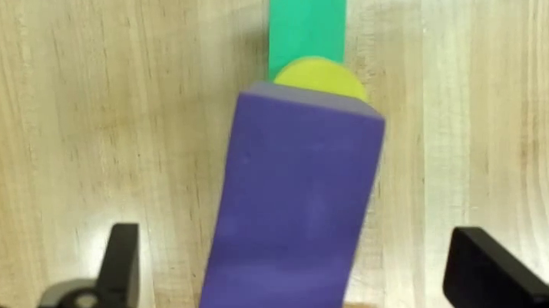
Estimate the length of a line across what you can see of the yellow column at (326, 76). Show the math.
Real size ≈ 3.0 cm
Endpoints: (283, 67), (362, 84)
Apparent size = √((362 - 283)² + (84 - 67)²) = 81 px
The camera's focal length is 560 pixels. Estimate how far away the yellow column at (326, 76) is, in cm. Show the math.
Depth = focal length · real size / apparent size = 560 · 3.0 / 81 = 20.7 cm
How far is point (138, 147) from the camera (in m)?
0.388
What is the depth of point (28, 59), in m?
0.388
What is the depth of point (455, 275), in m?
0.156
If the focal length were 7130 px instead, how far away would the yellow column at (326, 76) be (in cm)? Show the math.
Depth = focal length · real size / apparent size = 7130 · 3.0 / 81 = 264.1 cm
